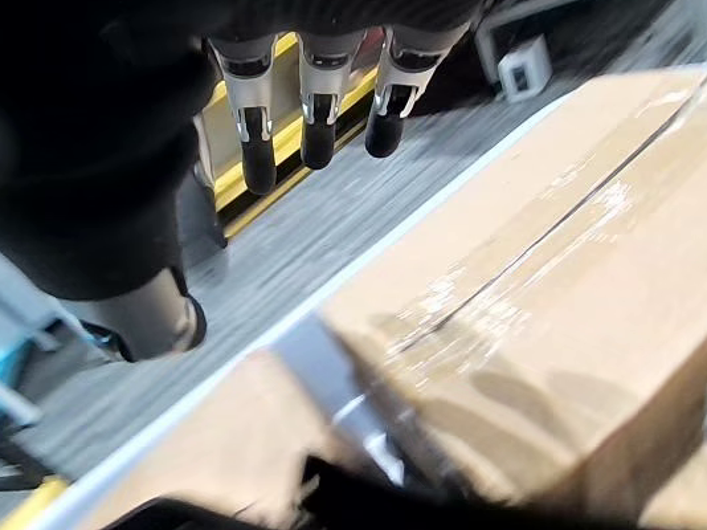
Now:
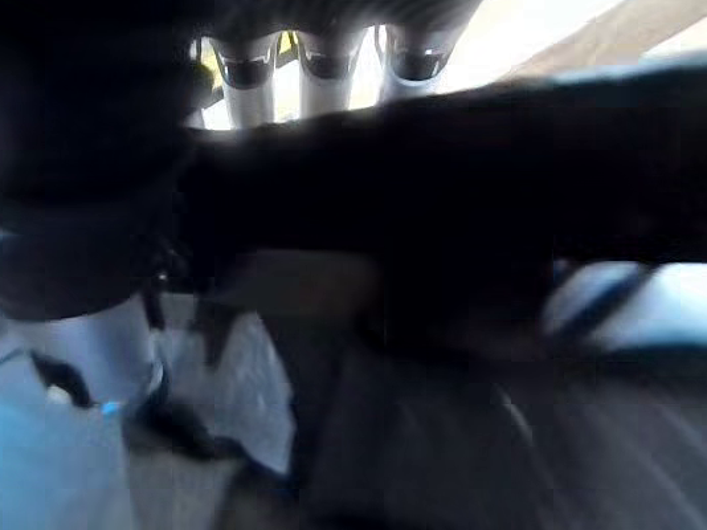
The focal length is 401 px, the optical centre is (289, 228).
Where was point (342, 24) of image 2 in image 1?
on the gripper
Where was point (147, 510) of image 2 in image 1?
out of view
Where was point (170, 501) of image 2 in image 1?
out of view
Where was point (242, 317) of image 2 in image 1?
out of view
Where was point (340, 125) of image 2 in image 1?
moved
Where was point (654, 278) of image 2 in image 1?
out of view
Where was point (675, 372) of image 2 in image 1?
out of view
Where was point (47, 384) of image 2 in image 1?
on the gripper
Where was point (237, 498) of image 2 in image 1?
out of view
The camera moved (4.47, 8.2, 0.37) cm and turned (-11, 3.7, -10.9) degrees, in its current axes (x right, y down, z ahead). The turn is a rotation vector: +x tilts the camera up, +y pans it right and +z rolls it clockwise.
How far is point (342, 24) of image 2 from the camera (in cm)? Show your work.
Match in image 1: it moves with the camera, so can't triangulate
Depth ≈ 6.8 cm
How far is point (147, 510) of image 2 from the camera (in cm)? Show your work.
Match in image 1: out of view, so can't triangulate
Depth ≈ 8.4 cm
